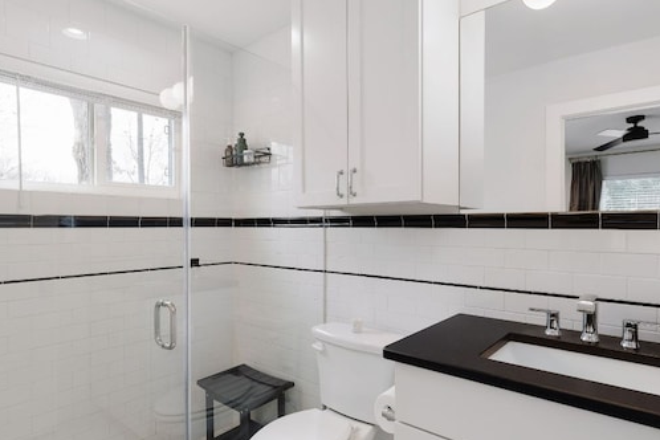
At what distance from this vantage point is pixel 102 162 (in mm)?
1975

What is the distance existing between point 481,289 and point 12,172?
6.78 ft

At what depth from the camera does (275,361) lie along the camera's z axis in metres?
2.15

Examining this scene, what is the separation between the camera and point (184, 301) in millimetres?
1961

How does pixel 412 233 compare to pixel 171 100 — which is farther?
pixel 171 100

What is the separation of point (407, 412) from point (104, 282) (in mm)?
1613

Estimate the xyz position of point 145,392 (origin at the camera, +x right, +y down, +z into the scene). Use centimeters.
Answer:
(-95, 89, 200)

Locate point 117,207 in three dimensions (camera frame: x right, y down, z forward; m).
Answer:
(-1.06, -0.06, 2.00)

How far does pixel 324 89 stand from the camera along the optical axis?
5.40ft

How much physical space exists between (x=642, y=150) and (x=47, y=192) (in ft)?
7.81

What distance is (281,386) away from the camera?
213 cm

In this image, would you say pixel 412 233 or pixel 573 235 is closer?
pixel 573 235

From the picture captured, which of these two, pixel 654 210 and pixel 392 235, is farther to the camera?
pixel 392 235

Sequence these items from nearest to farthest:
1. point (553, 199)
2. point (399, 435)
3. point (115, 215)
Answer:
point (399, 435)
point (553, 199)
point (115, 215)

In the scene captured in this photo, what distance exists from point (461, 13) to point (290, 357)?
1.88 meters

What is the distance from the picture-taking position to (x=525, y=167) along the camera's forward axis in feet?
4.57

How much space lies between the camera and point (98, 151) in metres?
1.97

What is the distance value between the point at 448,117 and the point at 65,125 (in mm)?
1752

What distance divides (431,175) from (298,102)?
0.74 m

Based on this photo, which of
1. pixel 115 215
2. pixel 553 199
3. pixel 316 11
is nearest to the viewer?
pixel 553 199

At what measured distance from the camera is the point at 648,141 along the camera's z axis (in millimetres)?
1139

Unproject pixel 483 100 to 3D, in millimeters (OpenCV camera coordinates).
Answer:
(608, -473, 1471)

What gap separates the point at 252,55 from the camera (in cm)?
219
